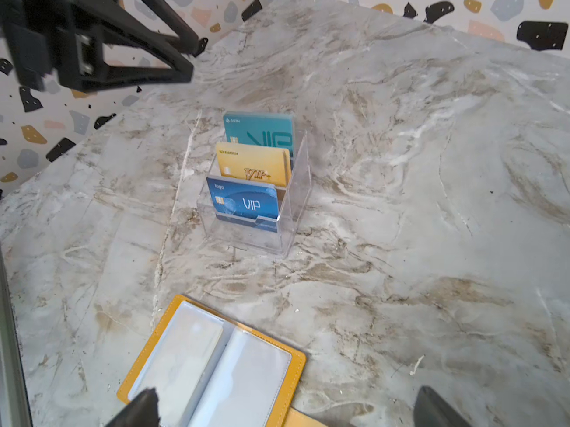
**How far is the gold credit card beyond where the jaws currently end, along the gripper axis?**
About 25.7cm, forward only.

**How big is the sideways gap from the hand to the gold credit card, and which way?**
Just about 3.9cm to the left.

**Tell the distance of the fingers tips to the card holder @ <229, 390>.**
Around 18.5cm, I'd say.

